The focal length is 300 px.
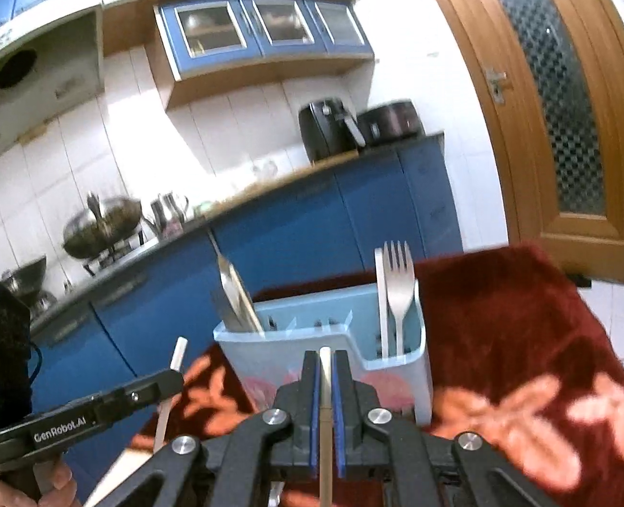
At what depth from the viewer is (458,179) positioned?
1.394 m

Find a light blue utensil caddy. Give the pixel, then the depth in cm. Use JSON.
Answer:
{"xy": [284, 360], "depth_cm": 23.2}

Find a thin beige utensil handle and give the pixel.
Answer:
(325, 393)

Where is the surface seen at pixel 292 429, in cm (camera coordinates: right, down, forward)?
(-0.6, 4.9, 7.1)

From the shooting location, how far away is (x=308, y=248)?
0.947 meters

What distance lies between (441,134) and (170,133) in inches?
51.19

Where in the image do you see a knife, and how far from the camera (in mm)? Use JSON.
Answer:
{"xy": [232, 295], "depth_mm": 305}

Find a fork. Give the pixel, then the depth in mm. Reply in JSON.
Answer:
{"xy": [399, 288], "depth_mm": 237}

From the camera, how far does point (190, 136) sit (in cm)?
117.2

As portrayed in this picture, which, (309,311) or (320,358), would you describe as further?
(309,311)

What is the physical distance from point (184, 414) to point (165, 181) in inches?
41.67

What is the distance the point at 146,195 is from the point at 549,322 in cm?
131.2

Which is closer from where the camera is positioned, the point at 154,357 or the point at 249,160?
the point at 154,357

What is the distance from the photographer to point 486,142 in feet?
3.854

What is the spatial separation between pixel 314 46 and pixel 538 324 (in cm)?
140.2

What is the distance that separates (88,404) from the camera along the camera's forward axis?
0.327ft

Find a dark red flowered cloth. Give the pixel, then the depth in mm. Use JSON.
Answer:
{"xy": [514, 336], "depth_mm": 248}

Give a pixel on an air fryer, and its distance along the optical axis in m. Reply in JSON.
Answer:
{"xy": [327, 129], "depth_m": 1.201}

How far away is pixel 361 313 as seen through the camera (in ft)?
0.861

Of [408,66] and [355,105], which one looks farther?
[355,105]

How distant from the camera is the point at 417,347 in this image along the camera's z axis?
0.224 m

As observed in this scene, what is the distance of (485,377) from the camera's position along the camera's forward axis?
0.232 m

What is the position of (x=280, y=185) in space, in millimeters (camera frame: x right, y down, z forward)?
(-93, -201, 847)
